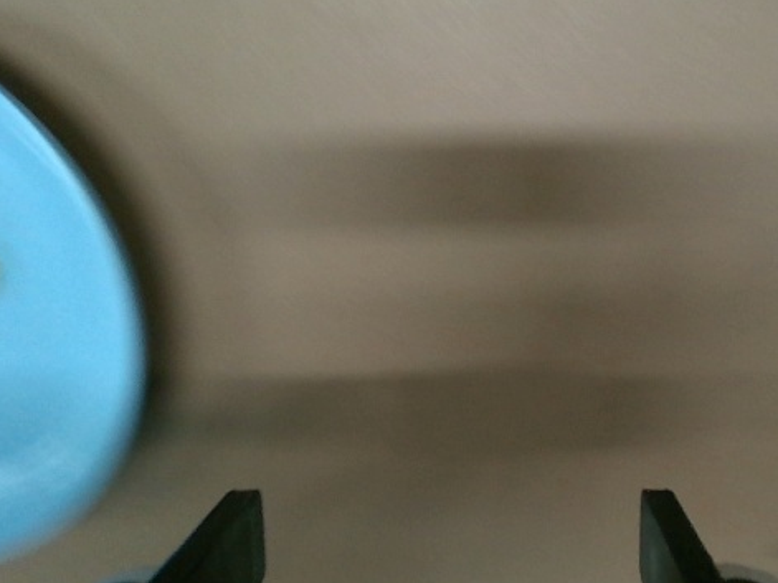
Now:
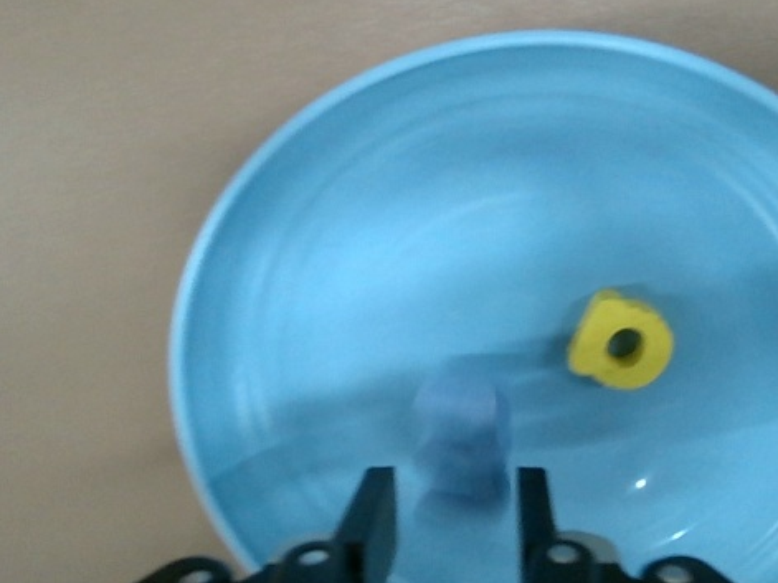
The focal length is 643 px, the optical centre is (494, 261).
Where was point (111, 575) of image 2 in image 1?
out of view
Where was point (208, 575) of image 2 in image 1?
on the gripper
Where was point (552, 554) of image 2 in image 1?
on the gripper
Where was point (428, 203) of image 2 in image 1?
out of view
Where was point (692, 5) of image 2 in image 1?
[26, 18]
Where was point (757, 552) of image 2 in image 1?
[39, 461]
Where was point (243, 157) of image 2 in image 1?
out of view
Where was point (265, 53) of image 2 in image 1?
out of view
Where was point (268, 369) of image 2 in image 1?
out of view
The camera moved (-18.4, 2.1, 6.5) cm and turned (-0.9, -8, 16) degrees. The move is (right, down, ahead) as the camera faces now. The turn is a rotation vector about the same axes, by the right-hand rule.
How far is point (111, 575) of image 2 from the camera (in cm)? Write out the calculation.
Match in image 1: out of view, so can't triangulate
Depth ≈ 22.4 cm
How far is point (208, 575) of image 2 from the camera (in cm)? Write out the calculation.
Match in image 1: it moves with the camera, so can't triangulate
Depth ≈ 10.8 cm
